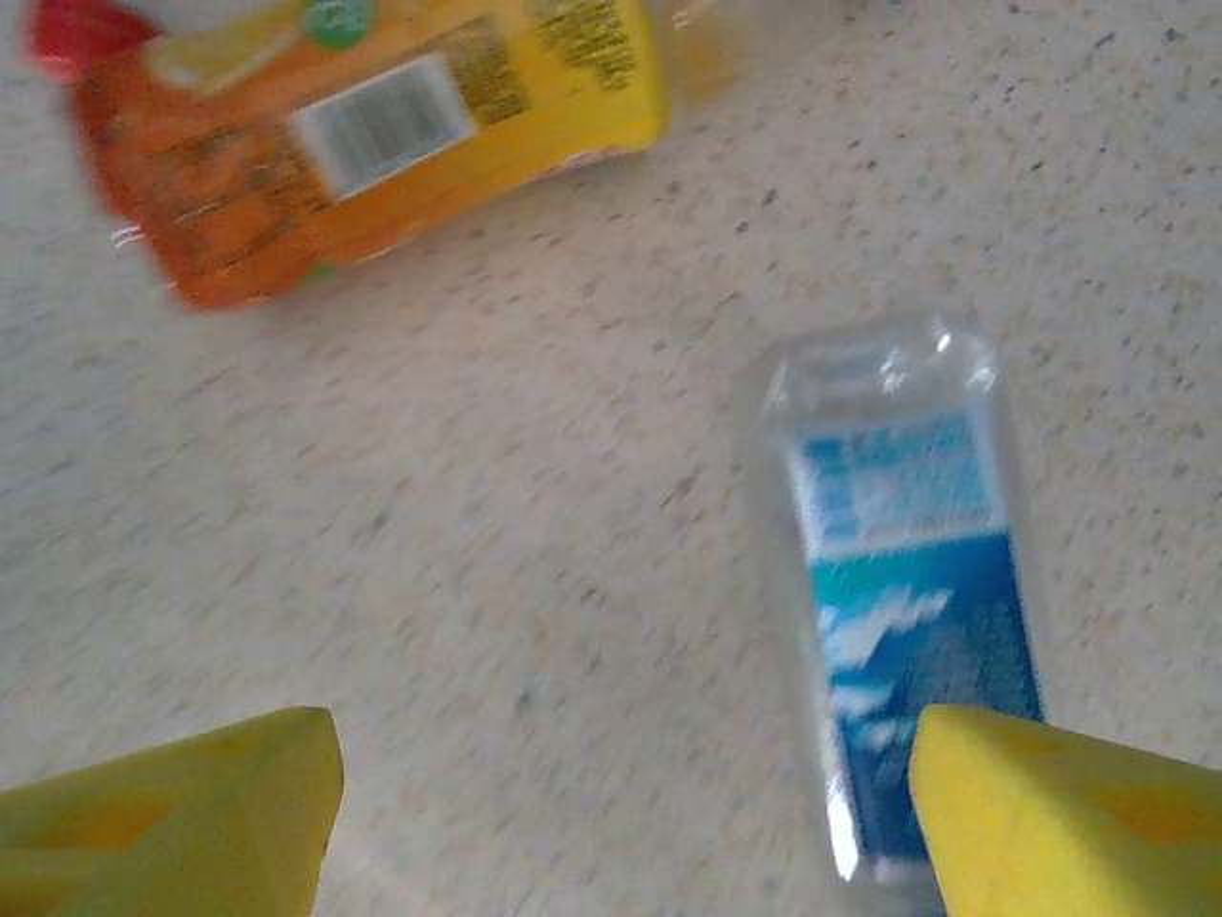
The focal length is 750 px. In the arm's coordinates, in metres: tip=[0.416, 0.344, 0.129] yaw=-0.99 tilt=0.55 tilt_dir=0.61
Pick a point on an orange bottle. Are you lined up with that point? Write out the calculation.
Orange bottle: at (382, 134)
Where the gripper would land: (632, 630)
Gap right in the image ≈ -0.052 m
Gap up in the image ≈ 0.113 m
Image right, in the arm's axes = (cos(yaw), sin(yaw)) = (cos(-0.99), sin(-0.99)) = (0.549, -0.836)
Image up, in the arm's axes = (-sin(yaw), cos(yaw)) = (0.836, 0.549)
Move = gap right × image right + gap up × image up = -0.052 × (0.549, -0.836) + 0.113 × (0.836, 0.549) = (0.066, 0.106) m
Target = tip + move = (0.416, 0.344) + (0.066, 0.106) = (0.482, 0.450) m
Length of the move = √(0.066² + 0.106²) = 0.125 m
Lined up (within 0.02 m)? 0.125 ≥ 0.02, so no
